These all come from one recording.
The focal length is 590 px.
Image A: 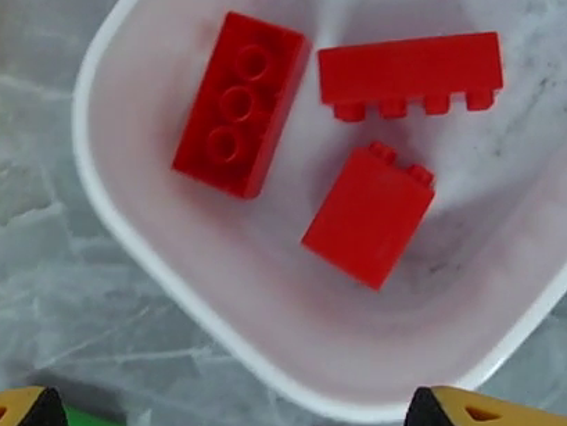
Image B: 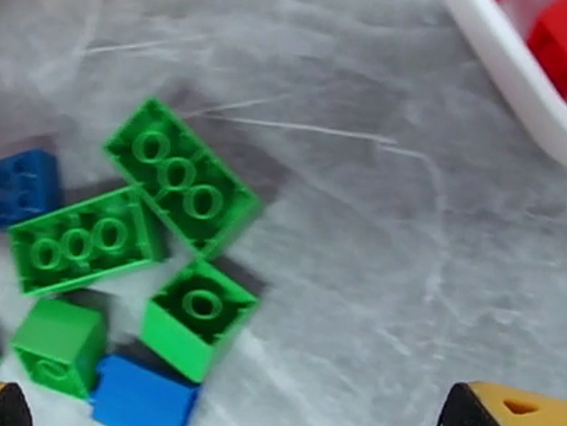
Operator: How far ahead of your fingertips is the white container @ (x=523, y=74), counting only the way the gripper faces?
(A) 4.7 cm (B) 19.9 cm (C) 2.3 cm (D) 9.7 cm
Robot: (D) 9.7 cm
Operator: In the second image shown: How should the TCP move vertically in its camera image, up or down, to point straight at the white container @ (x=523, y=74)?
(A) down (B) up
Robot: (B) up
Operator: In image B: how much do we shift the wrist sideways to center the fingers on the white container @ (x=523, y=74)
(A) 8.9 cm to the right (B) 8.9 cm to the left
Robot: (A) 8.9 cm to the right
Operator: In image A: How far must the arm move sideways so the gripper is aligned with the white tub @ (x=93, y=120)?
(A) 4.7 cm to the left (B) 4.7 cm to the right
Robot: (A) 4.7 cm to the left
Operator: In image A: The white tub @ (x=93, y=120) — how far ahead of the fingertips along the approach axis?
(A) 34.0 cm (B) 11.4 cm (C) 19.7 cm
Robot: (B) 11.4 cm
